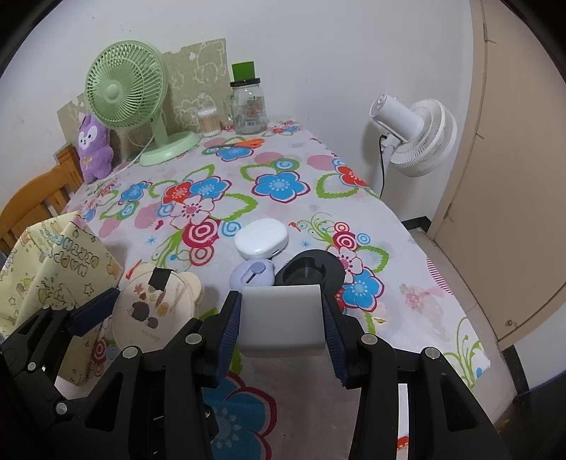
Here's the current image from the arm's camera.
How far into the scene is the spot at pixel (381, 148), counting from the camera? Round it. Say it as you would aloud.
Fifty-nine centimetres.
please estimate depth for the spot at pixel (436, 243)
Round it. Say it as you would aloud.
One hundred twelve centimetres.
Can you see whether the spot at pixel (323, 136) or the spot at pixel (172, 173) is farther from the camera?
The spot at pixel (323, 136).
